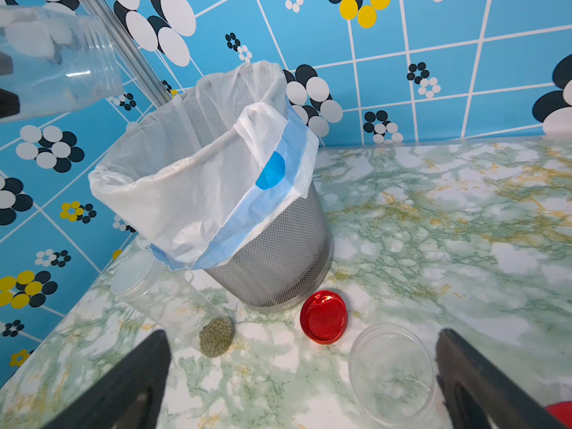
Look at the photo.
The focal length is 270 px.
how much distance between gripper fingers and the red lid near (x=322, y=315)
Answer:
306 millimeters
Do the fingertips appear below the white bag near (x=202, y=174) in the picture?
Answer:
yes
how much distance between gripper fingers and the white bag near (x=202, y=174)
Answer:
176 millimeters
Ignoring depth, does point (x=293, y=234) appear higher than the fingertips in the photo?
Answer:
yes
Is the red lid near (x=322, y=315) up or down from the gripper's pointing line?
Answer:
down
